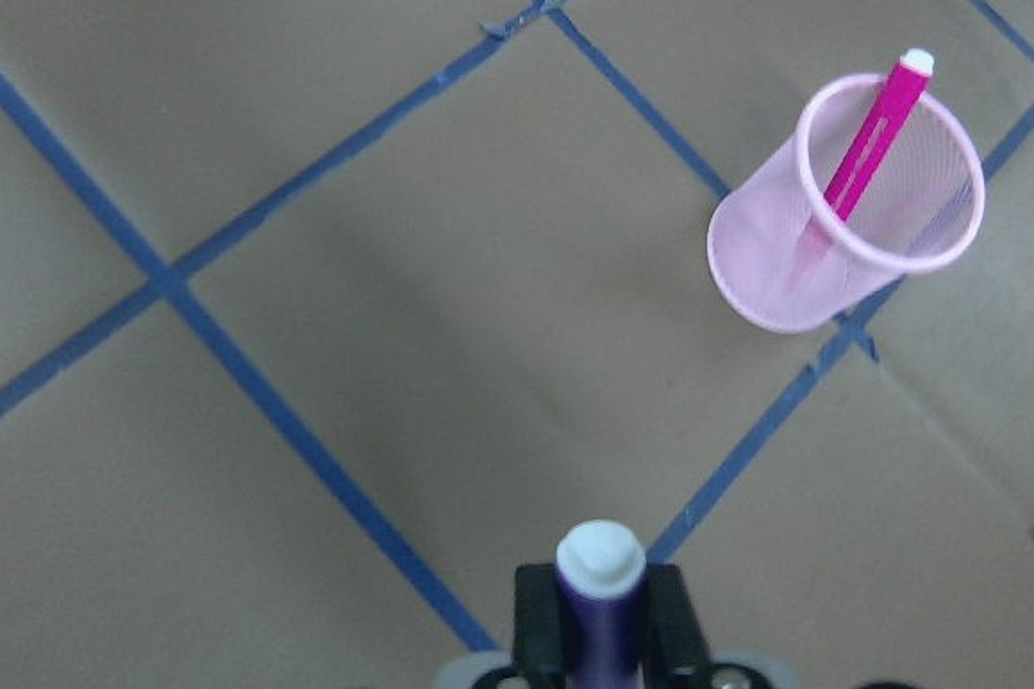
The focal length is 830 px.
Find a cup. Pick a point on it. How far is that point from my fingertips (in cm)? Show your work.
Where the fingertips would meet: pixel (597, 617), depth ≈ 16.0 cm
Cup: pixel (792, 265), depth ≈ 37.2 cm
Forward = object depth - fingertip depth = 37.2 - 16.0 = 21.2 cm
Right of the fingertips ≈ 10.4 cm
Down from the fingertips ≈ -8.3 cm
Total distance = sqrt(forward^2 + right^2 + down^2) = sqrt(21.2^2 + 10.4^2 + (-8.3)^2) = 25.0 cm
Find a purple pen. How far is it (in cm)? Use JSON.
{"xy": [602, 559], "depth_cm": 14.6}
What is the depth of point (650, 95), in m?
0.457
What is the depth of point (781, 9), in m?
0.496
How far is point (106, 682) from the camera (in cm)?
31.9
